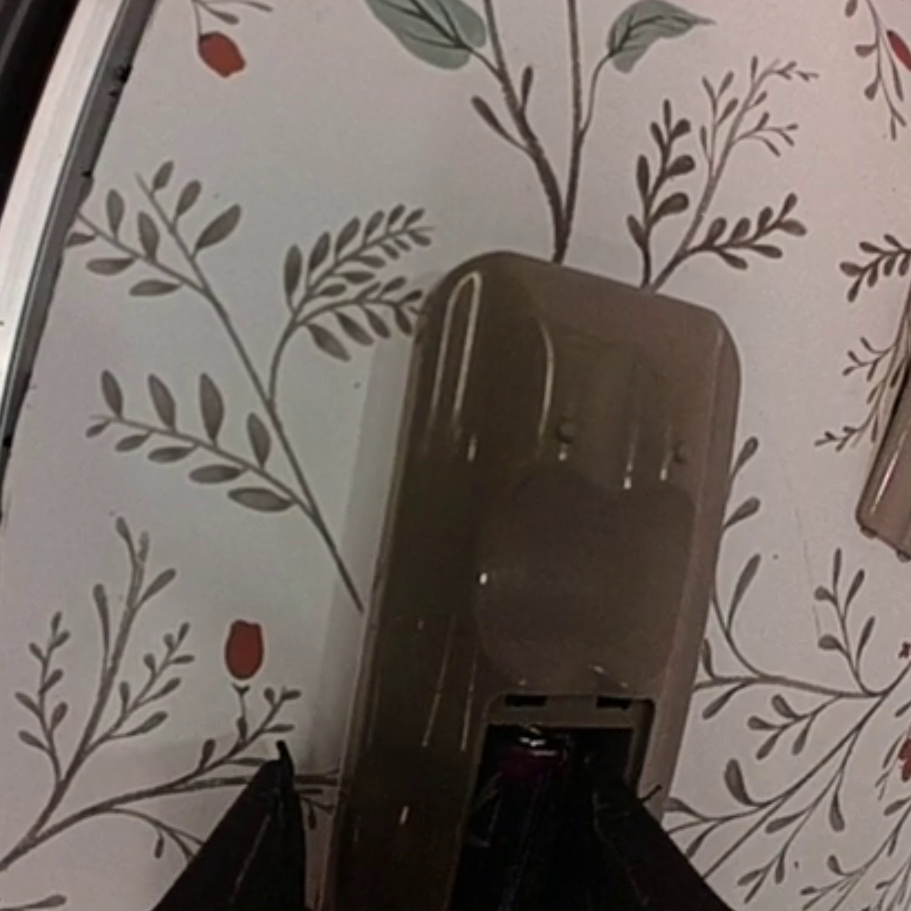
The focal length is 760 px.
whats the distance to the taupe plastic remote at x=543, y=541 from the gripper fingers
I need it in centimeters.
~3.8 cm.
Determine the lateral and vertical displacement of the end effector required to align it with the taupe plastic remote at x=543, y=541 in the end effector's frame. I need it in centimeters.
Right 1.3 cm and up 3.4 cm.
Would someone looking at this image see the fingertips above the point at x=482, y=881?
Yes.
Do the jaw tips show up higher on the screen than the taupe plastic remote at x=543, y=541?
No.
